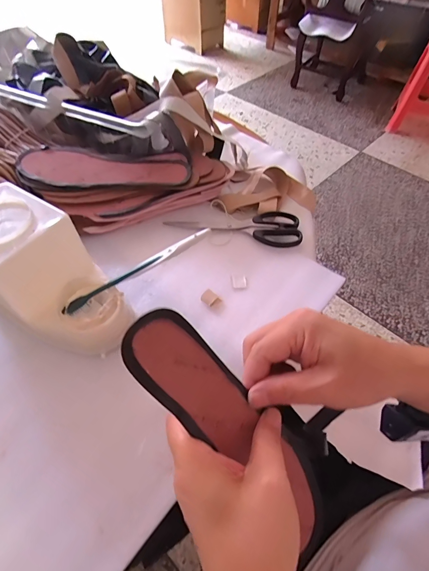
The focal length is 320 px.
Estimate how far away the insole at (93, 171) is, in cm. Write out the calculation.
Edge pixels: (16, 165), (190, 174)
Real span parallel to the image plane ≈ 25.6 cm
Span in pixels = √((190 − 16)² + (174 − 165)²) = 174 px
Distance = focal length × real span ÷ span in pixels = 320 × 25.6 ÷ 174 = 47.1 cm
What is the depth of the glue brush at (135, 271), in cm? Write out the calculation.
Edge pixels: (62, 313), (209, 228)
Real span parallel to the image plane ≈ 19.4 cm
Span in pixels = √((209 − 62)² + (313 − 228)²) = 170 px
Distance = focal length × real span ÷ span in pixels = 320 × 19.4 ÷ 170 = 36.5 cm
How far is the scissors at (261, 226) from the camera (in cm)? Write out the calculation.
Edge pixels: (165, 221), (293, 247)
Real span parallel to the image plane ≈ 19.8 cm
Span in pixels = √((293 − 165)² + (247 − 221)²) = 131 px
Distance = focal length × real span ÷ span in pixels = 320 × 19.8 ÷ 131 = 48.4 cm
